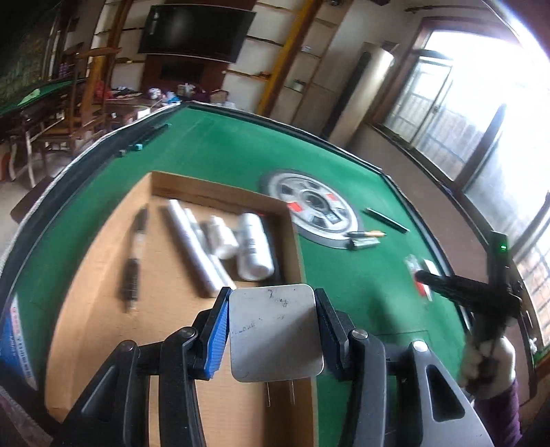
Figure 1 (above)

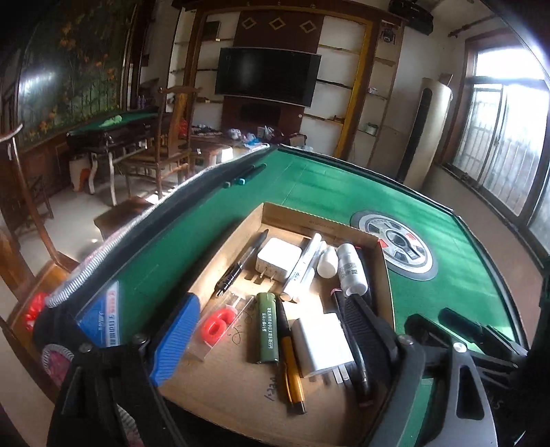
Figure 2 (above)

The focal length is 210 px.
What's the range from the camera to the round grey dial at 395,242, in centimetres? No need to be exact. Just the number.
39
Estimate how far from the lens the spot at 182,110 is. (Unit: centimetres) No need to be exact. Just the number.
114
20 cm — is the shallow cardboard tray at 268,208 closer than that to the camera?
no
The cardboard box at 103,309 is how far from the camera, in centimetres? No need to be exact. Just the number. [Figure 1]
14
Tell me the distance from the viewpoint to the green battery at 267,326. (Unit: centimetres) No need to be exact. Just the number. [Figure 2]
19
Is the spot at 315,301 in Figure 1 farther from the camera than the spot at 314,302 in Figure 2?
no
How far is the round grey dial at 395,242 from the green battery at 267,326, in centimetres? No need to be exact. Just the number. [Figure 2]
34
